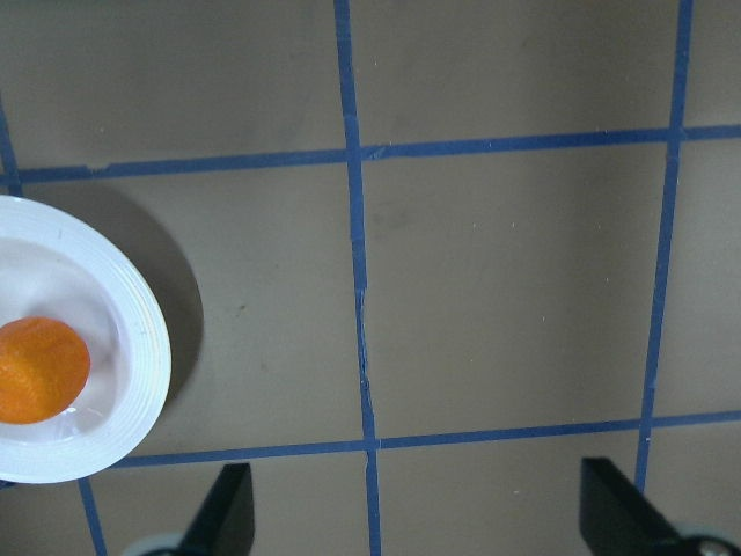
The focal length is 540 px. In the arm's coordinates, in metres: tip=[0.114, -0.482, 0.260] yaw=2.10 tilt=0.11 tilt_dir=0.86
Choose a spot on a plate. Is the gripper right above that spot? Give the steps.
Plate: at (63, 272)
Going straight down, the gripper lands at: (376, 279)
Offset right in the picture ≈ -0.229 m
Offset up in the picture ≈ 0.016 m
Picture right, in the arm's axes = (cos(yaw), sin(yaw)) = (cos(2.10), sin(2.10)) = (-0.505, 0.863)
Picture up, in the arm's axes = (-sin(yaw), cos(yaw)) = (-0.863, -0.505)
Move = offset right · picture right + offset up · picture up = -0.229 · (-0.505, 0.863) + 0.016 · (-0.863, -0.505) = (0.102, -0.206) m
New position = tip + move = (0.114, -0.482) + (0.102, -0.206) = (0.216, -0.688) m
Distance to move = √(0.102² + (-0.206)²) = 0.230 m
Lined up (within 0.02 m)? 0.230 ≥ 0.02, so no
